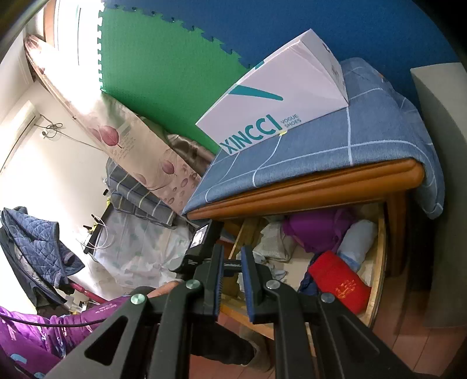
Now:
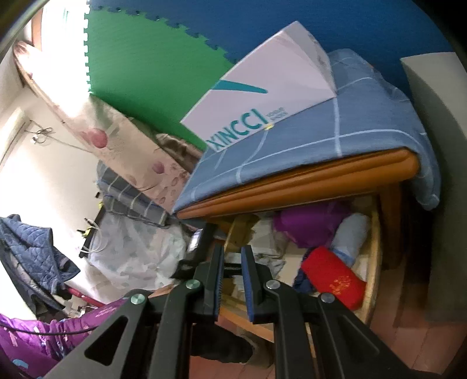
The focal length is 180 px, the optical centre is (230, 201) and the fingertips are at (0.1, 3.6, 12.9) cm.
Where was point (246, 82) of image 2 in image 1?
[262, 88]
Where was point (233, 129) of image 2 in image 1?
[248, 133]
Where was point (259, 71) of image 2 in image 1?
[275, 79]
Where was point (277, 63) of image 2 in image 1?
[293, 72]
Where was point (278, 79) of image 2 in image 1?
[293, 87]
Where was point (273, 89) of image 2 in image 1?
[288, 97]
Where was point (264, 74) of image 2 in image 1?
[279, 81]
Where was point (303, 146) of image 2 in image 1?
[316, 153]
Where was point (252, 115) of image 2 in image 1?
[266, 121]
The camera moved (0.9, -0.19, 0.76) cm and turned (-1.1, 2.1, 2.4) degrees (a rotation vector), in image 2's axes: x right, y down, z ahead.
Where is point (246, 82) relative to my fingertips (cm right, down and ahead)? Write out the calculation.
Match in image 1: (262, 88)
Lens distortion: too large to triangulate
Depth ≈ 21.6 cm
Right of the camera ≈ 2.3 cm
Down from the camera ≈ -17.2 cm
Offset = (right, down, depth) − fingertips = (2.3, -17.2, 21.6) − (0.1, 3.6, 12.9) = (2.2, -20.8, 8.7) cm
Between the fingers? no
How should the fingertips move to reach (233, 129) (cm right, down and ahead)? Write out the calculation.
Match in image 1: (248, 133)
Lens distortion: small
Corrected for the turn = (248, 133) rotated by (1.1, -2.1, -2.4) degrees = (239, 129)
Disparity in x = 239 − 233 = 6 px, too small to triangulate
Depth ≈ 32.1 cm
Right of the camera ≈ 0.6 cm
Down from the camera ≈ -13.7 cm
Offset = (right, down, depth) − fingertips = (0.6, -13.7, 32.1) − (0.1, 3.6, 12.9) = (0.5, -17.3, 19.2) cm
Between the fingers? no
